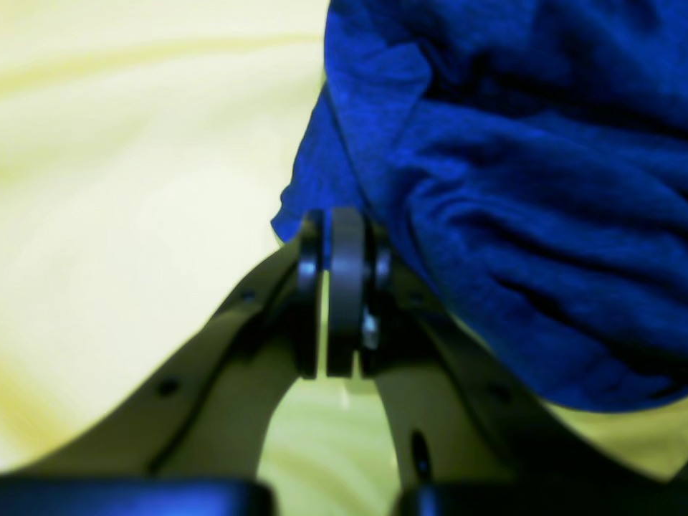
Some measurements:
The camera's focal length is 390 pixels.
The camera is separated from point <231, 30> by 17.6 centimetres.
Of point <451, 426> and point <129, 211>, the more remote from the camera is point <129, 211>.
From the lens, point <686, 248> is about 15.8 centimetres away.
Measured from the camera, point <145, 299> is 17.7 centimetres away.
By my estimate, point <136, 138> is 17.5 centimetres from the camera.
Going straight from point <145, 299> to point <129, 211> covers 4.1 centimetres.
Measured from the camera, point <44, 407> is 17.6 centimetres away.
